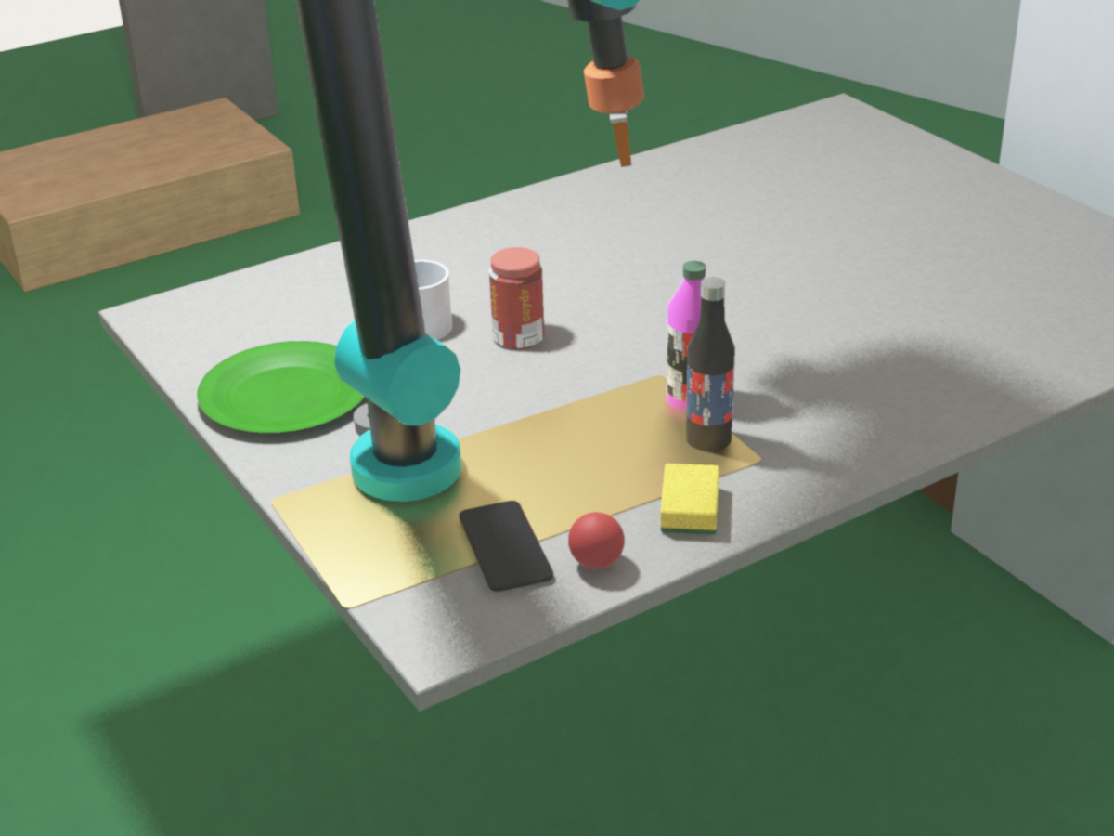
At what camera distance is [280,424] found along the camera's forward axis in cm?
216.6

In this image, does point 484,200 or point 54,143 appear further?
point 54,143

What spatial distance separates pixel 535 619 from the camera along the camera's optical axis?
6.013ft

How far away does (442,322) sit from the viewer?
2356mm

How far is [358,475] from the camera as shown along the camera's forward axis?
2031mm

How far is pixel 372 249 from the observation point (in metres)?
1.85

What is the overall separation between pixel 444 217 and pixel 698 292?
72.6cm

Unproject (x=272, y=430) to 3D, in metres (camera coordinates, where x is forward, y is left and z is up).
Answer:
(2.144, 0.376, -0.017)

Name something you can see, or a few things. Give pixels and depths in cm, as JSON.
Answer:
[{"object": "plate", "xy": [277, 388], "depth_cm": 225.5}, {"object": "bottle", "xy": [710, 373], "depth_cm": 203.7}]

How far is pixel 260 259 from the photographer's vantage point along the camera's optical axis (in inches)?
179.29

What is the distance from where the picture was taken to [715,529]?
195.0cm

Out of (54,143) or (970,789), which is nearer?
(970,789)

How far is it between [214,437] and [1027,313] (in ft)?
3.88

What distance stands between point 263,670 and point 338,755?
289mm

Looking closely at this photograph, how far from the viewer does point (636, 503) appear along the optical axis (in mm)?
2009

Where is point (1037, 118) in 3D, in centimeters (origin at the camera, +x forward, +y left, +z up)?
(284.6, -84.3, 52.6)

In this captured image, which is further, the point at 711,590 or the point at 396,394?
the point at 711,590

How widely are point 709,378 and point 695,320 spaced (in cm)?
10.1
